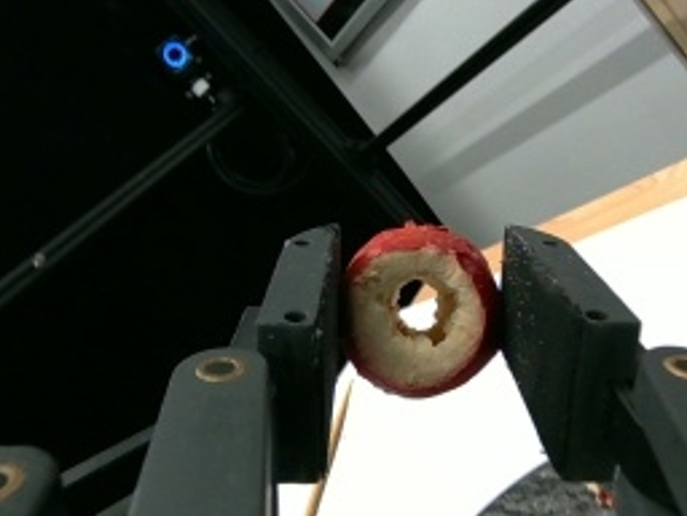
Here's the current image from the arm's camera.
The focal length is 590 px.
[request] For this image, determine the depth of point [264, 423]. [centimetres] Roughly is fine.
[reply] About 6 cm
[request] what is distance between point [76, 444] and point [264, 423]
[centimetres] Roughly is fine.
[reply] About 122 cm
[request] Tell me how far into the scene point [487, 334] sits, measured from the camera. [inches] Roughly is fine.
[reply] About 4 in
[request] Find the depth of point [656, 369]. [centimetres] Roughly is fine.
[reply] About 7 cm
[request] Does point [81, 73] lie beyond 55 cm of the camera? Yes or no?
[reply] Yes
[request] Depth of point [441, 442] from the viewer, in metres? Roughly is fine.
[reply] About 0.37 m
